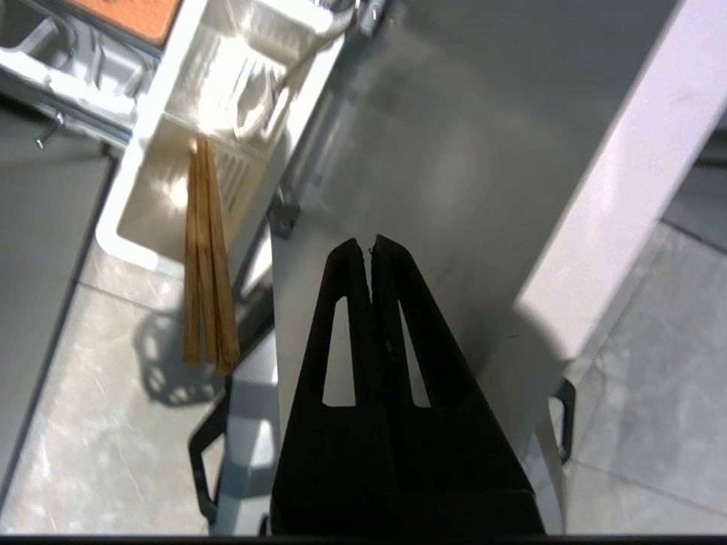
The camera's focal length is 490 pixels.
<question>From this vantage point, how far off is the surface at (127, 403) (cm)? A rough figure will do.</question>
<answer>93 centimeters</answer>
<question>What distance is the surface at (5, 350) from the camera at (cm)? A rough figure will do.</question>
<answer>58 centimeters</answer>
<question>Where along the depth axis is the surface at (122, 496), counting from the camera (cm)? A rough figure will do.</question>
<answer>99 centimeters</answer>
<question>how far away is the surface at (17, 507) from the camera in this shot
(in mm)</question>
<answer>951 millimeters</answer>
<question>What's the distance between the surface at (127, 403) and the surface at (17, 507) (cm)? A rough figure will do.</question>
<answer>35 centimeters</answer>
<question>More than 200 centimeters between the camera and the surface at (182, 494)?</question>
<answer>no</answer>
